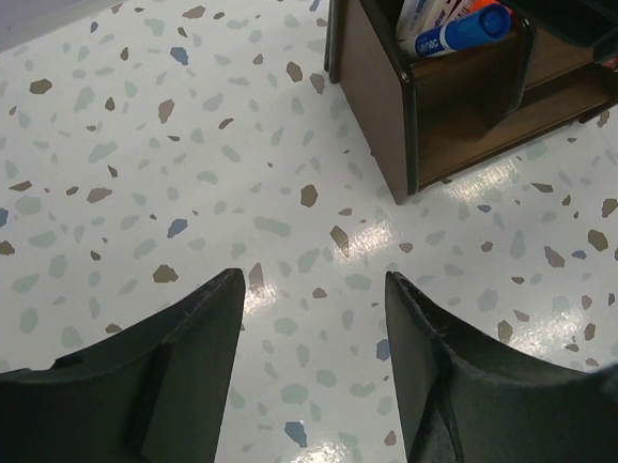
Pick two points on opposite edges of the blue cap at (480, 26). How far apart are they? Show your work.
Physical size ≈ 3.3 cm
Edge pixels: (445, 39), (510, 17)
Size in pixels = sqrt((510 - 445)^2 + (39 - 17)^2) = 69 px
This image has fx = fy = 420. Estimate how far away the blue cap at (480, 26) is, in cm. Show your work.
Depth = focal length * physical size / size in pixels = 420 * 3.3 / 69 = 20.1 cm
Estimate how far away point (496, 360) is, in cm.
7.3
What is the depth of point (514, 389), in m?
0.04
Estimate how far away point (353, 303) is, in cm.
32.9
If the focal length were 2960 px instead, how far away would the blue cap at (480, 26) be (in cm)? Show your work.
Depth = focal length * physical size / size in pixels = 2960 * 3.3 / 69 = 141.6 cm
